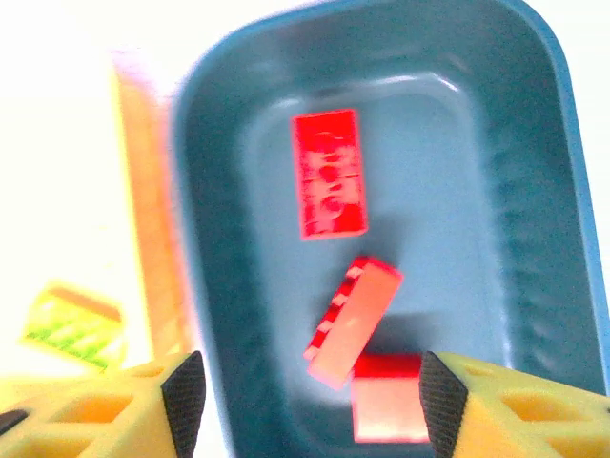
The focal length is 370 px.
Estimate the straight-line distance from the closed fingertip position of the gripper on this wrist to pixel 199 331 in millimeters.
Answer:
88

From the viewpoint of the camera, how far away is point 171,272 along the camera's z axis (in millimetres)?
215

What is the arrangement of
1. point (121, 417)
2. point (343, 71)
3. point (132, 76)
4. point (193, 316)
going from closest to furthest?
point (121, 417), point (193, 316), point (343, 71), point (132, 76)

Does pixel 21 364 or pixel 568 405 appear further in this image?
pixel 21 364

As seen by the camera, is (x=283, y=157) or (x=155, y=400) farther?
(x=283, y=157)

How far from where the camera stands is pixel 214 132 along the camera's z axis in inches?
7.55

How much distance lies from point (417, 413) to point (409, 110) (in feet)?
0.521

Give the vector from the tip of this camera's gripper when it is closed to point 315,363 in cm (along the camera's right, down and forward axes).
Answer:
(0.3, 3.0, 9.3)

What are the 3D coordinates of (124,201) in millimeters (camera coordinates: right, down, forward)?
(-86, -15, 175)

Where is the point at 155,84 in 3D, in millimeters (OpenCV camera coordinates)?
(-92, -91, 227)

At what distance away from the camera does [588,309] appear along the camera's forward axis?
144mm

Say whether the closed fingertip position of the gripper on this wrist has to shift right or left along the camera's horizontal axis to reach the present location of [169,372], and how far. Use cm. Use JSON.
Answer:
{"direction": "left", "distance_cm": 3.0}

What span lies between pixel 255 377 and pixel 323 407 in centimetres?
4.9

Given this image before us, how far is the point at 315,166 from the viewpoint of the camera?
0.192 meters

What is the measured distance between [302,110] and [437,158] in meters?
0.081

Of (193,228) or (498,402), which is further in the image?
(193,228)

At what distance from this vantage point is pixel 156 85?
227mm

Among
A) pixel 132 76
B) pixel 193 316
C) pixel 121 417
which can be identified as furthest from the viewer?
pixel 132 76

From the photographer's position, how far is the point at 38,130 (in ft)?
0.775

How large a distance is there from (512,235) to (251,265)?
0.466 feet

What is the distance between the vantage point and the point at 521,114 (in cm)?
16.5

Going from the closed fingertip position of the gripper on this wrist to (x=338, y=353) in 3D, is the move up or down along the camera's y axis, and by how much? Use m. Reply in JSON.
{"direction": "down", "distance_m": 0.025}

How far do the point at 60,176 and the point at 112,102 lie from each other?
94 millimetres

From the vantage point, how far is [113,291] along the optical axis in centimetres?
23.5

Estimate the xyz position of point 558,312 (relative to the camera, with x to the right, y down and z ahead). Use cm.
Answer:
(11.2, 3.5, 16.4)

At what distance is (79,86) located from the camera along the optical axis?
23.0 cm

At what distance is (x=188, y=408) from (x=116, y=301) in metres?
0.178
